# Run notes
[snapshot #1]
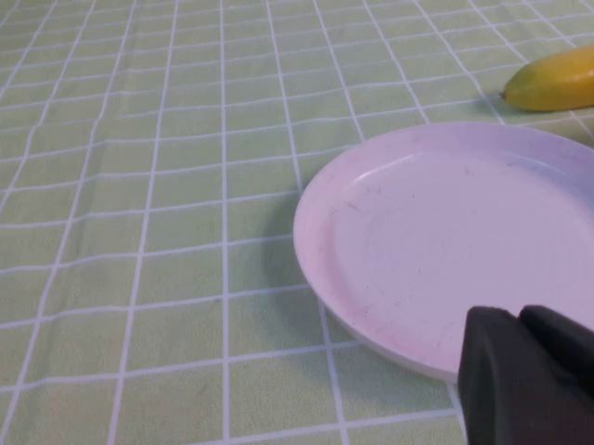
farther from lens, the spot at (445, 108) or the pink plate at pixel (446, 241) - The spot at (445, 108).
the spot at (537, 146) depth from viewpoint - 342 millimetres.
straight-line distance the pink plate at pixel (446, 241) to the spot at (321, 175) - 82 millimetres.
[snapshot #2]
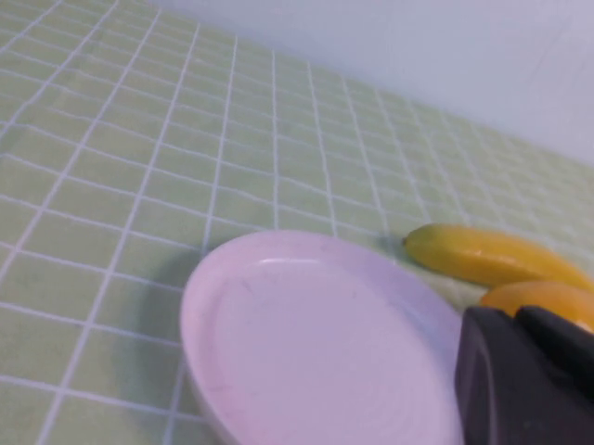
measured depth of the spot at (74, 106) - 449 millimetres.
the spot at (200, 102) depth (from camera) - 538 millimetres.
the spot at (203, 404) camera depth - 248 millimetres.
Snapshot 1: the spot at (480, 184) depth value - 339 millimetres.
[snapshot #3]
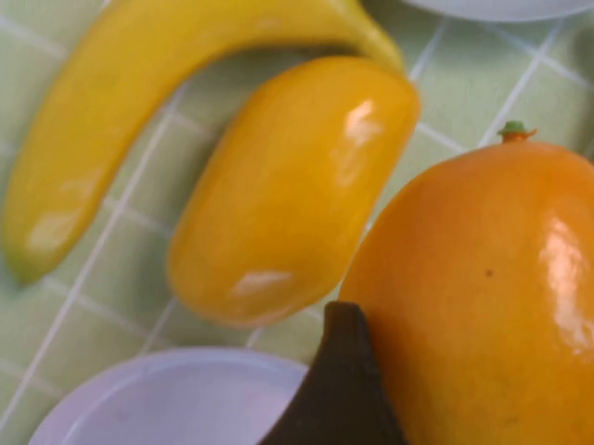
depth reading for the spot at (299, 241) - 206 millimetres.
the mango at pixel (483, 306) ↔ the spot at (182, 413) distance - 214 millimetres.
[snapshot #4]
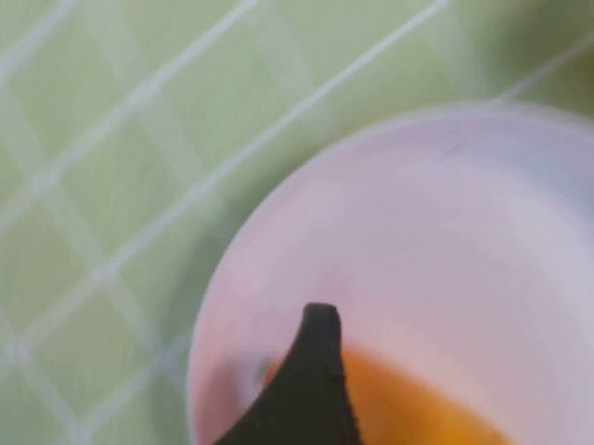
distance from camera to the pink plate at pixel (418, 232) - 213 millimetres.
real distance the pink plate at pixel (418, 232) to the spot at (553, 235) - 48 millimetres.
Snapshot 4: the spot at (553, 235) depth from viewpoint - 205 millimetres.
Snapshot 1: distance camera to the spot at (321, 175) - 335 millimetres.
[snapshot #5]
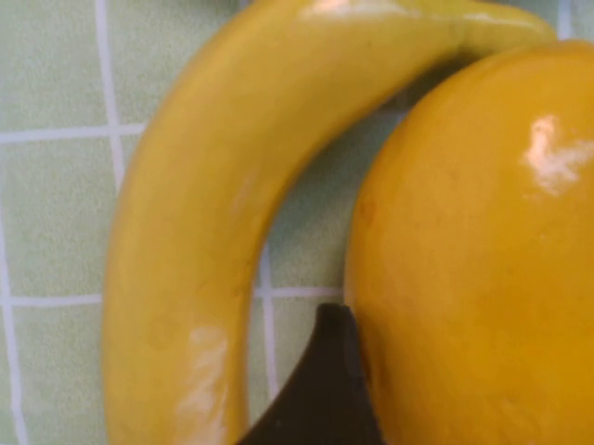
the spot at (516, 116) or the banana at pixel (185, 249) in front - The spot at (516, 116).
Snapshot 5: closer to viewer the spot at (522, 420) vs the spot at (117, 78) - The spot at (522, 420).
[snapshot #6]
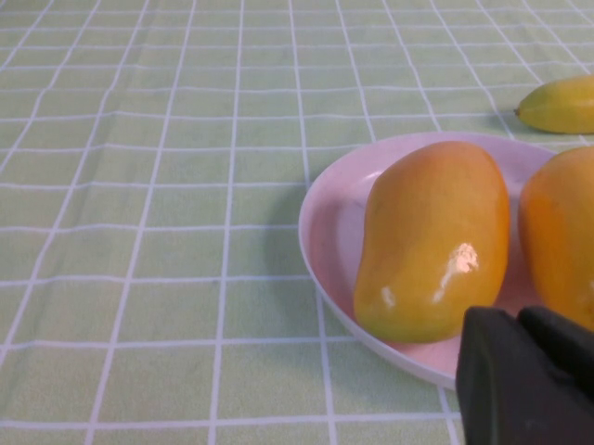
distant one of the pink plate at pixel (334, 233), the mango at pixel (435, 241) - The pink plate.
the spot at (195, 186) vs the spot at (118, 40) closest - The spot at (195, 186).
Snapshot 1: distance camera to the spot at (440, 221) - 320 millimetres.
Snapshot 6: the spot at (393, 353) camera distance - 236 millimetres.
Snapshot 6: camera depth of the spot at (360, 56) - 495 millimetres.
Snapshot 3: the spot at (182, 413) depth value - 272 millimetres.
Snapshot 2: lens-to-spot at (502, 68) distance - 748 millimetres.
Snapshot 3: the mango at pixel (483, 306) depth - 90 millimetres.
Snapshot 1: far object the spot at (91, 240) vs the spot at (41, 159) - The spot at (41, 159).
